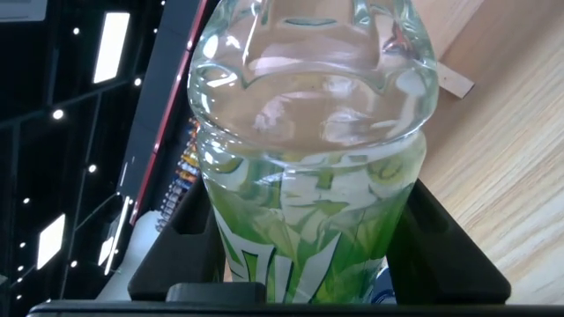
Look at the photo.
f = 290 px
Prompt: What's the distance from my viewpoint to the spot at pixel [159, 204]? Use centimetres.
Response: Looks like 240.9 cm.

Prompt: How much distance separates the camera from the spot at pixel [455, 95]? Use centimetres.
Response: Depth: 28.5 cm.

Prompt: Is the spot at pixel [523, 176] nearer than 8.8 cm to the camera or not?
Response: No.

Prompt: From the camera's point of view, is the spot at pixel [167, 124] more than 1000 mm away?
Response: Yes.

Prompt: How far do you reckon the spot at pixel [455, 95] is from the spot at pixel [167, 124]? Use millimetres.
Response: Close to 2081 mm.

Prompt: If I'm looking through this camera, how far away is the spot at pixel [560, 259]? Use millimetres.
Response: 145 mm from the camera.

